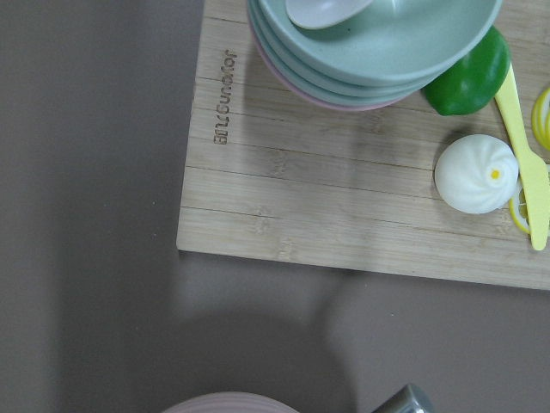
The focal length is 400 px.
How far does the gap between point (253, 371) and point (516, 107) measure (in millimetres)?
295

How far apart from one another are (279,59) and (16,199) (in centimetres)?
22.9

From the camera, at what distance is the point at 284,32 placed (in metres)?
0.196

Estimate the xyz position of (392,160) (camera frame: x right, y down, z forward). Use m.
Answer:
(0.091, -0.035, 0.313)

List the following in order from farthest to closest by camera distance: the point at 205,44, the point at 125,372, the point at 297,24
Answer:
the point at 125,372
the point at 205,44
the point at 297,24

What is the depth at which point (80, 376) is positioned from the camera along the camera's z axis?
314mm

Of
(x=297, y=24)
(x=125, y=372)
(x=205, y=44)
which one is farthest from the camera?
(x=125, y=372)

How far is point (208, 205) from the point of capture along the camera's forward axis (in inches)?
11.91

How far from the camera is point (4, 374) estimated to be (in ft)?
1.016

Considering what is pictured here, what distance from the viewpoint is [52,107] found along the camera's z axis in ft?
0.994

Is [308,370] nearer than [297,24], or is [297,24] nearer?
[297,24]

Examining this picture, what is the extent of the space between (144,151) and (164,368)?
0.174 metres

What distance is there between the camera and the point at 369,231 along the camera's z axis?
1.033 ft

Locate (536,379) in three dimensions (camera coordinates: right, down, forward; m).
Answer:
(0.224, 0.149, 0.340)

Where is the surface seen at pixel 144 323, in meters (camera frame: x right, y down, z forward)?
(-0.104, 0.094, 0.315)

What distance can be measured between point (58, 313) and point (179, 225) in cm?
11.9

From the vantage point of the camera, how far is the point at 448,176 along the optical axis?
11.69 inches

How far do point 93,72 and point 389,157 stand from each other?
23.8 centimetres

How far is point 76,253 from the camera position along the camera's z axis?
309 mm

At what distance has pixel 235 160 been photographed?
0.302 metres

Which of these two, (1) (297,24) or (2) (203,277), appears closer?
(1) (297,24)

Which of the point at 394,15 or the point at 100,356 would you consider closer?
the point at 394,15

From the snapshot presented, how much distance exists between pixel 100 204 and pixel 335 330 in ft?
0.697
